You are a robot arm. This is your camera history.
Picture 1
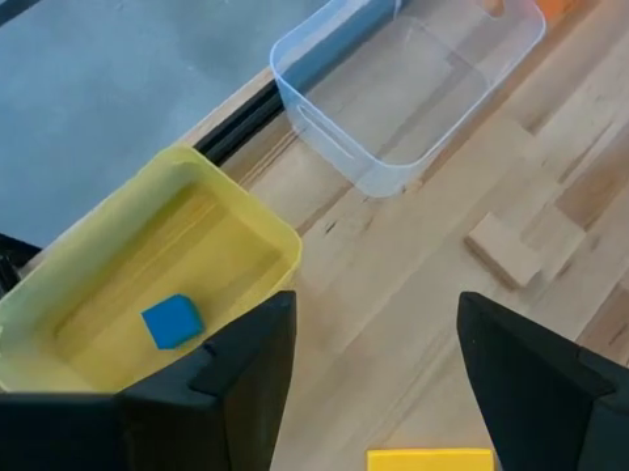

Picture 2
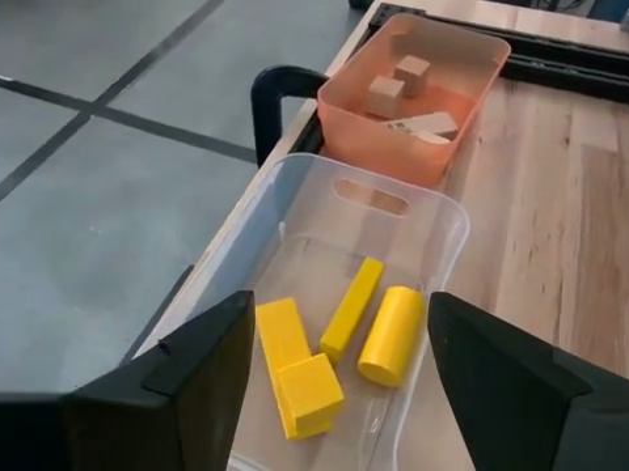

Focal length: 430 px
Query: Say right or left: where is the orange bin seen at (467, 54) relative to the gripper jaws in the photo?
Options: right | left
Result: right
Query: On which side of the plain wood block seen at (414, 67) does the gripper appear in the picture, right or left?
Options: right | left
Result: left
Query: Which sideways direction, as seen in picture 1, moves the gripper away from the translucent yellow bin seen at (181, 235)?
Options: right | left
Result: right
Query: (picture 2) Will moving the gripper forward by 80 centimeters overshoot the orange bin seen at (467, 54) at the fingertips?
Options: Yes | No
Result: Yes
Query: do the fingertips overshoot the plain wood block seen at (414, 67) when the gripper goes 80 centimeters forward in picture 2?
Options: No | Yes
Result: Yes
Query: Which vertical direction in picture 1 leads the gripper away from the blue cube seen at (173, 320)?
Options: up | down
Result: up
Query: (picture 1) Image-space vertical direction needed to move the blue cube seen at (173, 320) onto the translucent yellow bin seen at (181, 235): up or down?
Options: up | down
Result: up
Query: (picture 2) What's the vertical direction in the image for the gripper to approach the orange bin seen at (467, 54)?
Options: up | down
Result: up
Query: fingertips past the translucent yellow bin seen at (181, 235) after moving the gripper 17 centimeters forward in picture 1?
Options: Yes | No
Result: No
